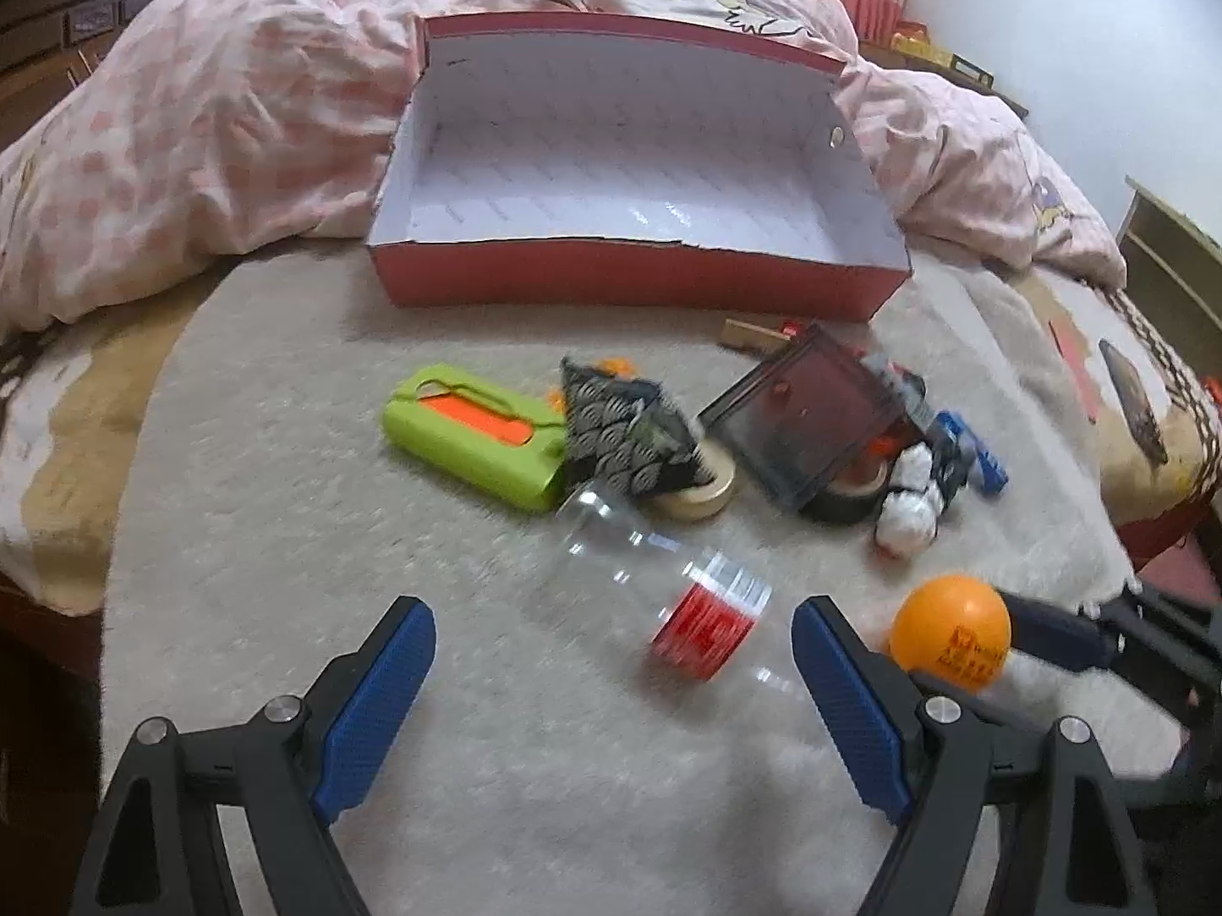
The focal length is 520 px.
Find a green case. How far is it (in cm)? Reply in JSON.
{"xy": [523, 474], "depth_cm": 16.3}
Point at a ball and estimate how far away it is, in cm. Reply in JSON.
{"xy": [950, 631], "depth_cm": 11.5}
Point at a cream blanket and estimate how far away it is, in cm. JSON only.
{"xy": [566, 818], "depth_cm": 10.9}
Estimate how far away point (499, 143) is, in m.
0.291
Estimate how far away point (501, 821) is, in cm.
10.6
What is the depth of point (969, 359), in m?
0.270
